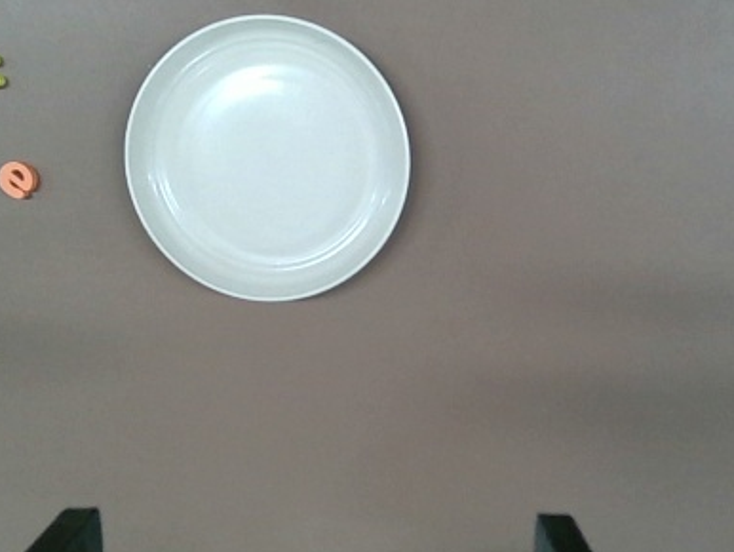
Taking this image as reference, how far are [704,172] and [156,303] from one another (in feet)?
1.375

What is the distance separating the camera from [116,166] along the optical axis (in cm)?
54.1

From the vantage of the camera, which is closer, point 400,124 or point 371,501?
point 400,124

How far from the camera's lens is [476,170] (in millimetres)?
534

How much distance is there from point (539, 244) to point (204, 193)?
0.818ft

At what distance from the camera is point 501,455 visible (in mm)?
585

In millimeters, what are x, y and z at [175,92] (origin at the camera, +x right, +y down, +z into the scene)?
(-135, -129, 516)

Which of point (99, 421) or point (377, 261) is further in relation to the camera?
point (99, 421)

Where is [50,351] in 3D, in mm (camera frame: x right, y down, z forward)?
(-248, 59, 577)

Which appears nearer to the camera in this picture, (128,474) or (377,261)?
(377,261)

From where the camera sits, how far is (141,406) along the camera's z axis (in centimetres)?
58.6

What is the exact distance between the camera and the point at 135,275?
1.838 ft

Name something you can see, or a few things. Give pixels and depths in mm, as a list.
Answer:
- beige plate (269, 157): 531 mm

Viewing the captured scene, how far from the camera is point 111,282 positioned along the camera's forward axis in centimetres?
56.3

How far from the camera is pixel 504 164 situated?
1.748 feet

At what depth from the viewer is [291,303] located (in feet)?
1.843

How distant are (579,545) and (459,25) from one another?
44.1 cm

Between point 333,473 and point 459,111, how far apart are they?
299 millimetres
